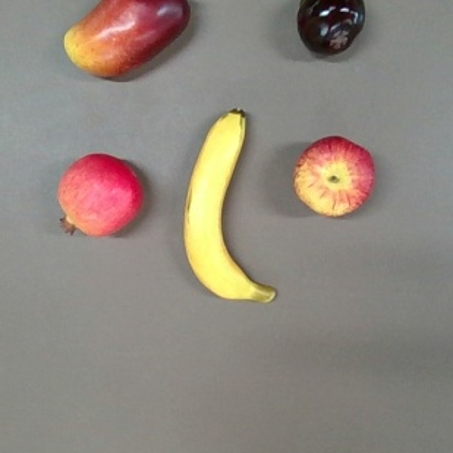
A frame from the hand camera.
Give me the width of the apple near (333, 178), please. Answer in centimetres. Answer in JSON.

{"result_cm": 7}

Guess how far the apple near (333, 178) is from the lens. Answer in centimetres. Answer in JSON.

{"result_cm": 51}

